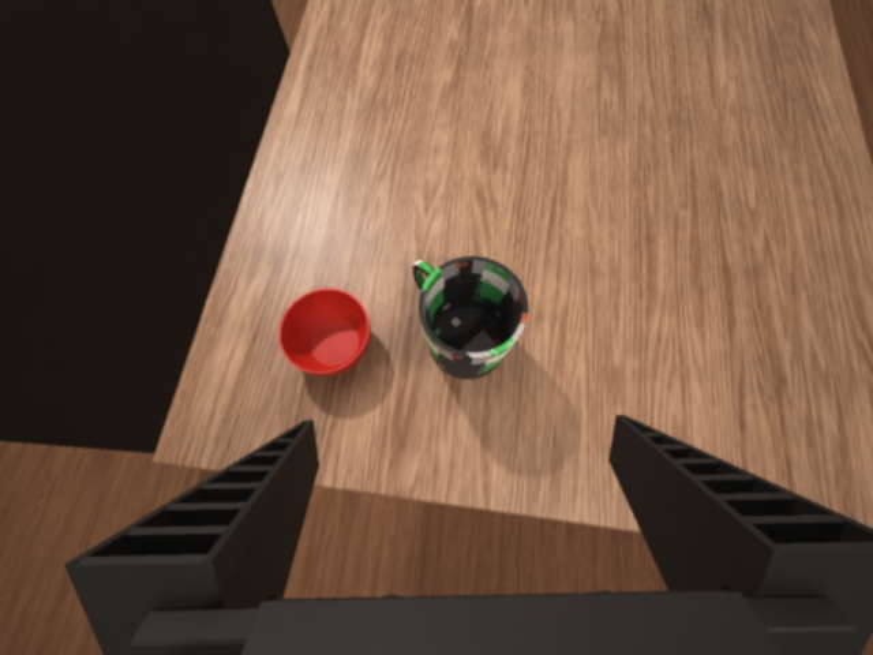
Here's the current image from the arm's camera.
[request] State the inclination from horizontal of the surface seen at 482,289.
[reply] Approx. 87 degrees.
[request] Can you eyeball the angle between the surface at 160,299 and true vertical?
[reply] Approx. 0 degrees.
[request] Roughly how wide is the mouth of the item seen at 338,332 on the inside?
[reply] Approx. 9.1 cm.
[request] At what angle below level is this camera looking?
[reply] Approx. 70 degrees.
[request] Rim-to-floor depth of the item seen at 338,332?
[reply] Approx. 4.3 cm.
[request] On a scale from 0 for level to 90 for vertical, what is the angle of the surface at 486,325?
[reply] Approx. 1 degree.
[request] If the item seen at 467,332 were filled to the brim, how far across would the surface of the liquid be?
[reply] Approx. 9.0 cm.
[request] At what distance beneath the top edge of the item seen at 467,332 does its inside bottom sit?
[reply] Approx. 10.3 cm.
